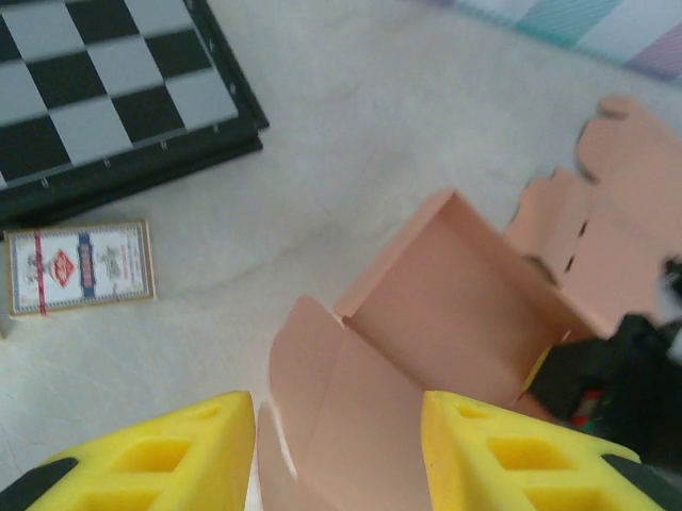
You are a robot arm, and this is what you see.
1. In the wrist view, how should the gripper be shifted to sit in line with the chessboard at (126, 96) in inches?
left: 5.9, then up: 1.8
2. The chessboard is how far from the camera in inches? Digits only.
11.7
